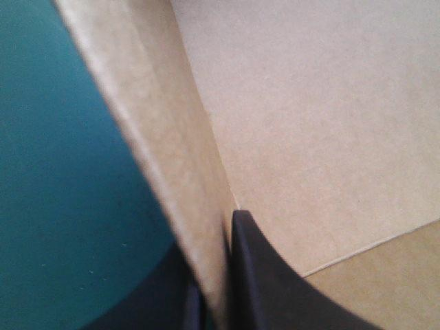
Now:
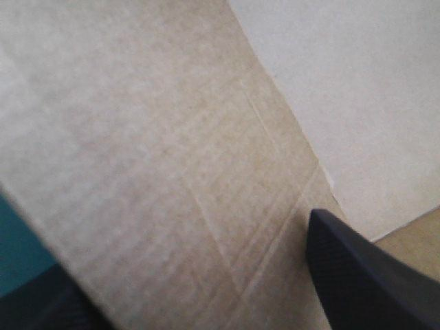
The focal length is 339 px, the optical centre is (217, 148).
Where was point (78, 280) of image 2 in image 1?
on the gripper
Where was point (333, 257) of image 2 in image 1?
on the gripper
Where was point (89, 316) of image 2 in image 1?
on the gripper
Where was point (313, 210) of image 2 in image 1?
on the gripper
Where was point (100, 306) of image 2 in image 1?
on the gripper
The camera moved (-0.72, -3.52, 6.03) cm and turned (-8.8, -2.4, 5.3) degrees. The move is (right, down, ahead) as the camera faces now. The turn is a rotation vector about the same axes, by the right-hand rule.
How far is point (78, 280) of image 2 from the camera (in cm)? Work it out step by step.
In image 1: it moves with the camera, so can't triangulate
Estimated depth ≈ 6.2 cm
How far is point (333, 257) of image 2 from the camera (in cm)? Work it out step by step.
In image 1: it moves with the camera, so can't triangulate
Estimated depth ≈ 9.7 cm
